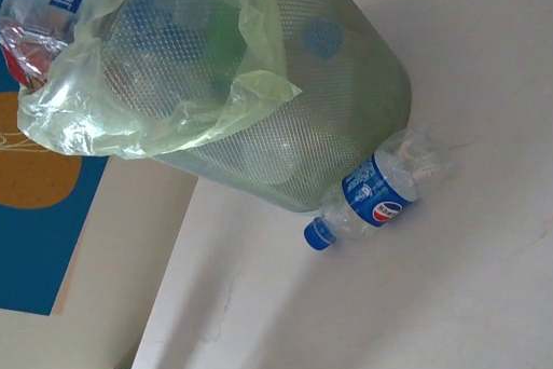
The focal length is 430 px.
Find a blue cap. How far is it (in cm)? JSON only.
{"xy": [318, 235], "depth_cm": 41.8}
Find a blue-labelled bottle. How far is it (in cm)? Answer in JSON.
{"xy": [408, 165], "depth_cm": 34.6}
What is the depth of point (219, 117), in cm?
30.0
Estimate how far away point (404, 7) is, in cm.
48.3
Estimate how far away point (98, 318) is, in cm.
70.4
